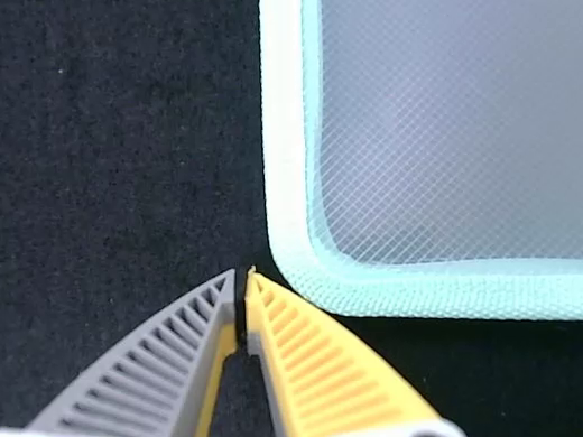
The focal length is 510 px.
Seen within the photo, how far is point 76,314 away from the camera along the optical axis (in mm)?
183

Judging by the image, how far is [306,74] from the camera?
0.578ft

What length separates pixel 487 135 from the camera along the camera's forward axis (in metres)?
0.169

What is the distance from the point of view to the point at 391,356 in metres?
0.165

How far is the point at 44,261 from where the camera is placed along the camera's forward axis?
18.6 centimetres

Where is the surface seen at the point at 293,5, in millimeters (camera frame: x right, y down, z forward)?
(1, -74, 177)

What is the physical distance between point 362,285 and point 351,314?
1.0 centimetres

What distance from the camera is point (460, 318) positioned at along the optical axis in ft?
0.536

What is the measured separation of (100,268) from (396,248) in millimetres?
106

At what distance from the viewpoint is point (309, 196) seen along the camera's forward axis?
0.559 ft

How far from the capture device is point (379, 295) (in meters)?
0.160

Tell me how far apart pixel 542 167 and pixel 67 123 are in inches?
6.67

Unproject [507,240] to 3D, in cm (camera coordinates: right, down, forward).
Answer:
(6.8, 0.7, 16.3)

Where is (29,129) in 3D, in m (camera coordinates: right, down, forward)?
(-0.102, -0.035, 0.196)

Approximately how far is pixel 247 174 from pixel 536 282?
0.099m

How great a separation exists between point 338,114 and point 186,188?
0.197 feet

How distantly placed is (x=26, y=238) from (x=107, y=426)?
0.130 metres

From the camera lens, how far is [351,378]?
0.098 metres
